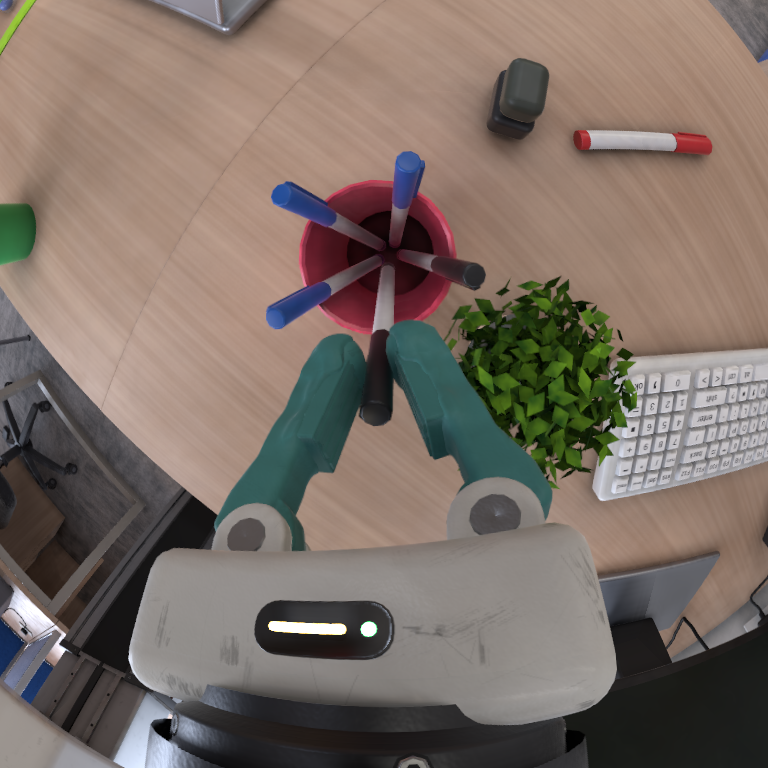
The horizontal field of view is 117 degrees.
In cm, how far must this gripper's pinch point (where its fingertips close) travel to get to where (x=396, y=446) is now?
20.3

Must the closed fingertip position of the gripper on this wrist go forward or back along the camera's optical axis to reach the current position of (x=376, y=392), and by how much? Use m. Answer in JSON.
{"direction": "back", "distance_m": 0.021}

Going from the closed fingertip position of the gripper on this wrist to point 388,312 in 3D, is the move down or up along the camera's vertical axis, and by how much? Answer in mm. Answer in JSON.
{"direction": "up", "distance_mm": 19}

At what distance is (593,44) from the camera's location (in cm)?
17.7

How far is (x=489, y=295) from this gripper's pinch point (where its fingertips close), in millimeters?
171

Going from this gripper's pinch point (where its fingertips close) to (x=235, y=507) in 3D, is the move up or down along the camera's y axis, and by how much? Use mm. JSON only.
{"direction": "down", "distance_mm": 38}

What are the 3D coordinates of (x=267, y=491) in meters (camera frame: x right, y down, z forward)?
(-0.027, 0.025, 0.081)

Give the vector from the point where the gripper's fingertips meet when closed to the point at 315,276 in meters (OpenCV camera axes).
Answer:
(-0.033, -0.045, 0.061)

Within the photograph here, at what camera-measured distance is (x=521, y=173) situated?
229 mm

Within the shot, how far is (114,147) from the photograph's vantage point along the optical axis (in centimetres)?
23.4

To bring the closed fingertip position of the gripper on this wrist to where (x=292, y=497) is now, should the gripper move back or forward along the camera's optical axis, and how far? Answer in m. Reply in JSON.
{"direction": "back", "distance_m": 0.035}

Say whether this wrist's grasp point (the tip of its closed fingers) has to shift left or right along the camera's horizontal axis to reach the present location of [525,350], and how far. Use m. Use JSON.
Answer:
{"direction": "right", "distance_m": 0.073}

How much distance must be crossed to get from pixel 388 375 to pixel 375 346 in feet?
0.057

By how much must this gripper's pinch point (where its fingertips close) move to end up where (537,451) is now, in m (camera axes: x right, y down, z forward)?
(0.077, 0.043, 0.050)

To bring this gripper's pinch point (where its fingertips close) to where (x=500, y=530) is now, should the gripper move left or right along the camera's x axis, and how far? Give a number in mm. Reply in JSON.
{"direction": "right", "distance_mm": 22}

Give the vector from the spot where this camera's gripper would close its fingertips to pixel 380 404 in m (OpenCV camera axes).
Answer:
(0.001, 0.015, -0.024)

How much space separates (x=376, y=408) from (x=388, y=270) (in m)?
0.123

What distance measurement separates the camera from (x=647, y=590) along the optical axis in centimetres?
35.8

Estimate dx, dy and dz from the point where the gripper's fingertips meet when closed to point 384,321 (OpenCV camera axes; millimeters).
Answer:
(2, -14, 19)
